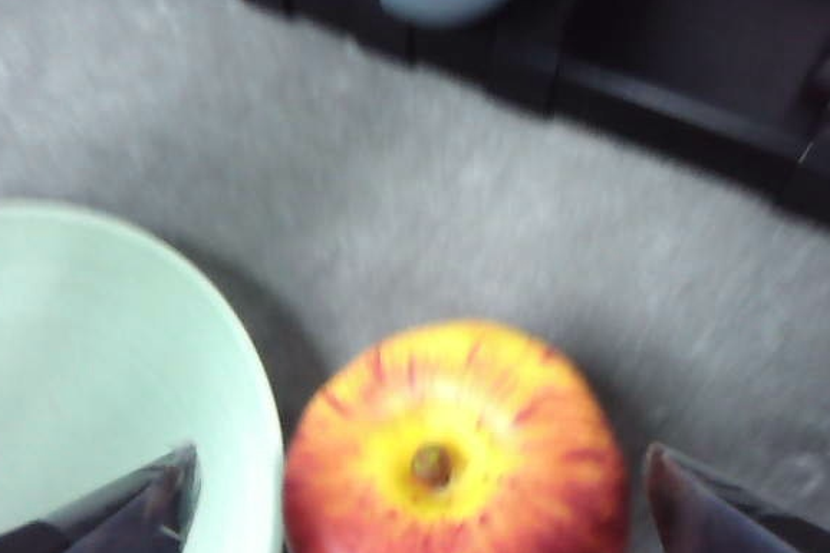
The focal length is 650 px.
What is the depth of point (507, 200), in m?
0.211
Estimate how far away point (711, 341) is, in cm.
18.5
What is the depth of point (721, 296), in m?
0.190
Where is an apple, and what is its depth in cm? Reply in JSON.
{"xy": [453, 491], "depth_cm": 11.4}
